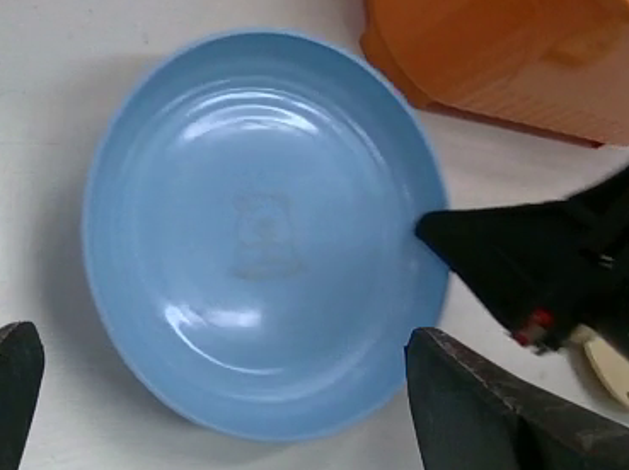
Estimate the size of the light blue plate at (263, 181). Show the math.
Real size ≈ 19.3 cm
Opposite edges: (259, 31), (269, 439)
Size in pixels = √((269 − 259)² + (439 − 31)²) = 408 px
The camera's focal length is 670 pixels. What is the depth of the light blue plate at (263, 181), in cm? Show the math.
Distance from the camera = focal length × real size ÷ size in pixels = 670 × 19.3 ÷ 408 = 31.7 cm
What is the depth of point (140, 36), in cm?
37.7
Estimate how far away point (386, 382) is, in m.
0.341
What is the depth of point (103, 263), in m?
0.291
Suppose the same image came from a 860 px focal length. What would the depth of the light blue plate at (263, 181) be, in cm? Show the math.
Distance from the camera = focal length × real size ÷ size in pixels = 860 × 19.3 ÷ 408 = 40.7 cm
